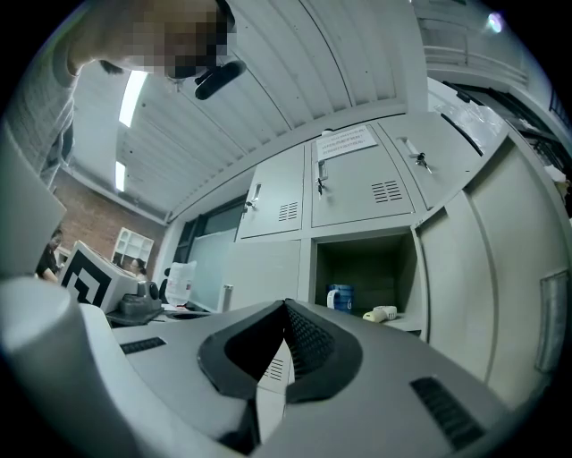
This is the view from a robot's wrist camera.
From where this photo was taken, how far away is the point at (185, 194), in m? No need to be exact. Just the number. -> 2.70
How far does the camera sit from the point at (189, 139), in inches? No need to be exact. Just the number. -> 58
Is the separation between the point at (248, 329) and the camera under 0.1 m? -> Yes.
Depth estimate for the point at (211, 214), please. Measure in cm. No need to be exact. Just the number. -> 286
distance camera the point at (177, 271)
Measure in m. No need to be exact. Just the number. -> 1.13
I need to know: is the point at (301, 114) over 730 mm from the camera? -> Yes.
